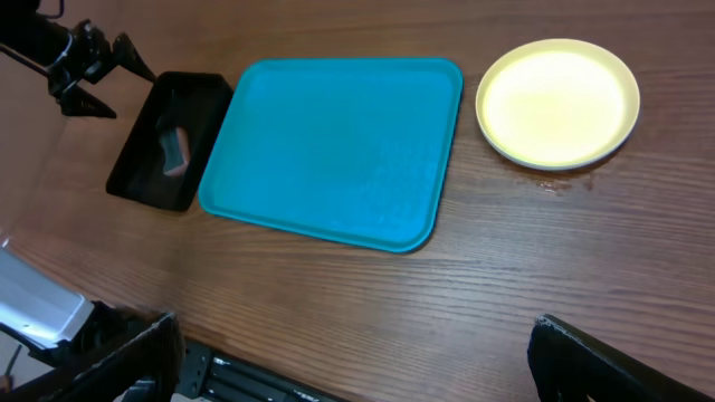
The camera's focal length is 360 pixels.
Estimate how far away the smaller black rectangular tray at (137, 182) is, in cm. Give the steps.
Actual size: about 26.5 cm
Opposite edges: (145, 203), (194, 73)
Size in pixels = sqrt((194 - 145)^2 + (203 - 73)^2) = 139 px
Depth = focal length * actual size / size in pixels = 360 * 26.5 / 139 = 68.6 cm
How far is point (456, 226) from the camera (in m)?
0.471
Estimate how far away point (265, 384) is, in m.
0.482
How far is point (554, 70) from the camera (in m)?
0.479
